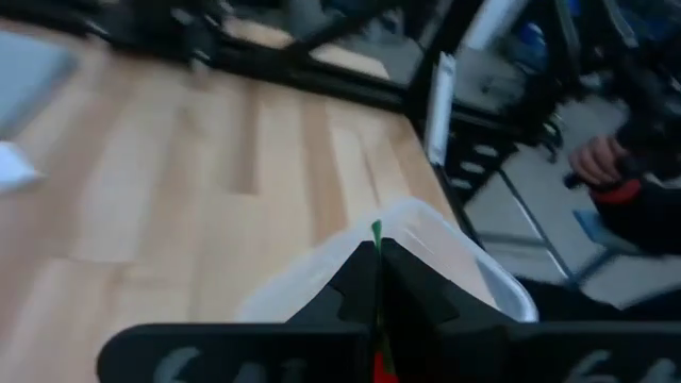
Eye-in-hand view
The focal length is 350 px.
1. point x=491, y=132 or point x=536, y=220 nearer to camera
point x=491, y=132
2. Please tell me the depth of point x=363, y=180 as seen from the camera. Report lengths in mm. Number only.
394
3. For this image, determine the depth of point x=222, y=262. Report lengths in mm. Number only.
263
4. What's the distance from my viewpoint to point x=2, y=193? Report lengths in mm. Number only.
240
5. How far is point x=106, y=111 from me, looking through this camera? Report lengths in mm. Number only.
328
